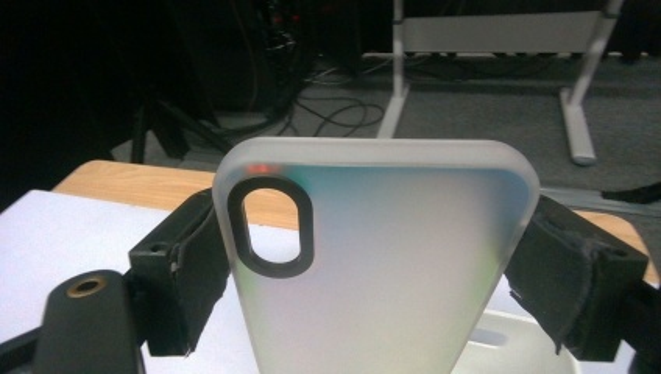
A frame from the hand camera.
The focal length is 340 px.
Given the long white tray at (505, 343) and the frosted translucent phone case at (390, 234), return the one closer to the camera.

the frosted translucent phone case

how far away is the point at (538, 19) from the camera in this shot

1290mm

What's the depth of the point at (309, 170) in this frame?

65mm

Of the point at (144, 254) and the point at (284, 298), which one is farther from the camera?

the point at (284, 298)

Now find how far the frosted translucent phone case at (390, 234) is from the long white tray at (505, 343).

208mm

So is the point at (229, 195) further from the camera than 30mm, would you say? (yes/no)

yes

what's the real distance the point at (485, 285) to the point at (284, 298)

49mm

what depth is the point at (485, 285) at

82mm

